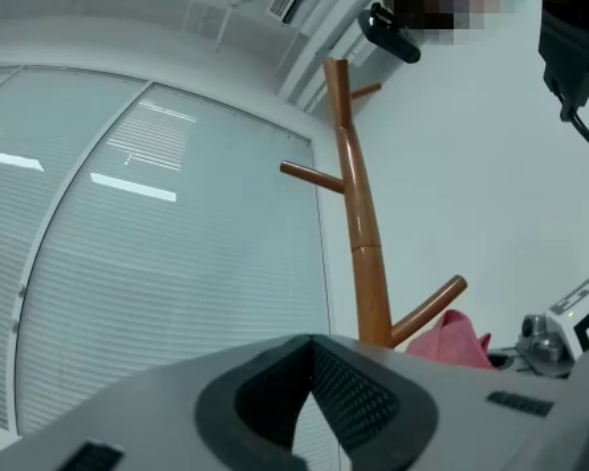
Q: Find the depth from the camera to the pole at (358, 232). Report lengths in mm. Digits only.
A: 180
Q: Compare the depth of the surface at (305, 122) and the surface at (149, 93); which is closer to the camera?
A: surface at (149, 93)
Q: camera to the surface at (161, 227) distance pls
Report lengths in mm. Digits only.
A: 592
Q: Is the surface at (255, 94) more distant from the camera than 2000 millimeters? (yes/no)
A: no
